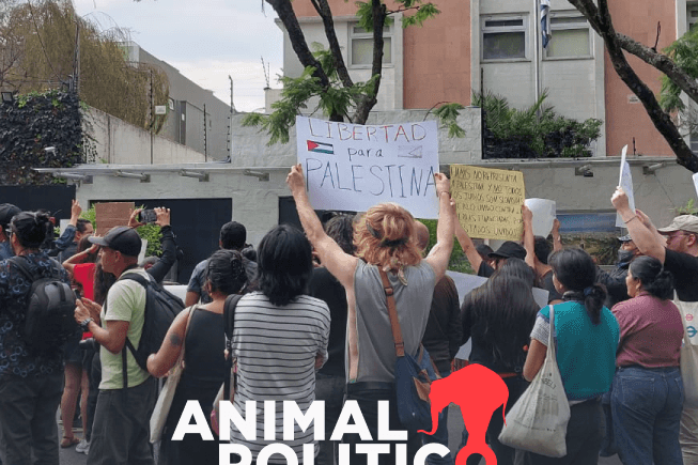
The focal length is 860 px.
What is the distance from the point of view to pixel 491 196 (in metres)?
5.46

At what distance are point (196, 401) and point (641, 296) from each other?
2.56m

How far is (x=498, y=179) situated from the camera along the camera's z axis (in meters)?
5.47

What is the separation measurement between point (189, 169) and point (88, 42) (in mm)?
6780

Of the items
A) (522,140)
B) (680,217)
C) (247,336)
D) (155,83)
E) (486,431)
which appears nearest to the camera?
(247,336)

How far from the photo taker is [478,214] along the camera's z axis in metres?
5.42

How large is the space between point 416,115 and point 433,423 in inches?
578

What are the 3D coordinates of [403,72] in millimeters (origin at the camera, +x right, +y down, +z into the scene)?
(1380, -4065, 21760)

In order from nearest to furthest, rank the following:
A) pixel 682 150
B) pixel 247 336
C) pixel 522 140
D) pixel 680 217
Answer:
pixel 247 336
pixel 680 217
pixel 682 150
pixel 522 140

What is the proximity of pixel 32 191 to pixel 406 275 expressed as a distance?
15990mm

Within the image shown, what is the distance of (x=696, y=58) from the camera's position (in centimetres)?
1313

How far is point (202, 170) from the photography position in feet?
61.3

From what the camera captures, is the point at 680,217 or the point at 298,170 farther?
the point at 680,217

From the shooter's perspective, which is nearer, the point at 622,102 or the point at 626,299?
the point at 626,299

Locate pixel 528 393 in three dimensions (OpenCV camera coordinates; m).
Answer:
(0.88, 0.79, 4.28)

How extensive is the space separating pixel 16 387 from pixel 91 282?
1.84 meters

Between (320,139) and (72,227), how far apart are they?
287 centimetres

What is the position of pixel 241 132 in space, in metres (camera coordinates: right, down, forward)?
(-2.30, -2.14, 18.30)

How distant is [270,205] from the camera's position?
61.1ft

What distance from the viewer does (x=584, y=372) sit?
14.4ft

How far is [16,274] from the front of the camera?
4863 millimetres

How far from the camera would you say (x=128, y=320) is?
4628 millimetres

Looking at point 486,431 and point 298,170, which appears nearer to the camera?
point 298,170
